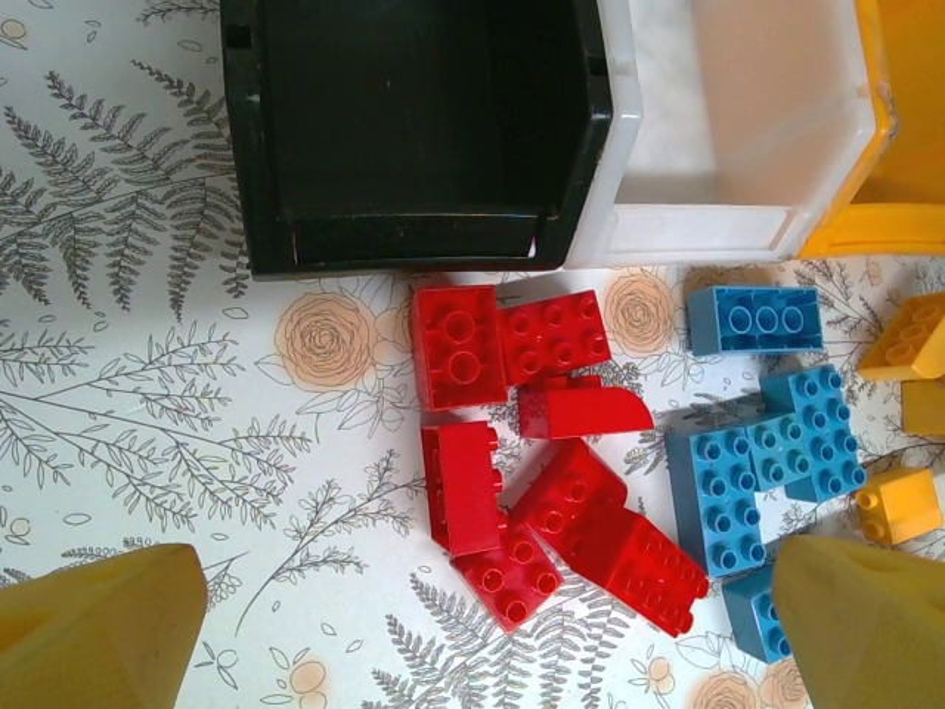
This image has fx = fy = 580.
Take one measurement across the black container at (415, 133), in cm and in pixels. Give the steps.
Physical span ≈ 11.7 cm
Edge pixels: (234, 139), (607, 128)
Span in pixels = sqrt((607 - 234)^2 + (139 - 128)^2) = 373 px
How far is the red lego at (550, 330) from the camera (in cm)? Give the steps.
Physical span ≈ 3.0 cm
Edge pixels: (544, 302), (560, 372)
Span in pixels = sqrt((560 - 544)^2 + (372 - 302)^2) = 72 px
Distance from the camera = focal length * physical span / span in pixels = 580 * 3.0 / 72 = 24.2 cm
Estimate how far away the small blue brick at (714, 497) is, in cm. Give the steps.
Physical span ≈ 6.2 cm
Edge pixels: (705, 432), (726, 574)
Span in pixels = sqrt((726 - 705)^2 + (574 - 432)^2) = 144 px
Distance from the camera = focal length * physical span / span in pixels = 580 * 6.2 / 144 = 25.0 cm
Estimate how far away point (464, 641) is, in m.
0.24
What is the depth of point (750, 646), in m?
0.27
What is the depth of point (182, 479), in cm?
21.1
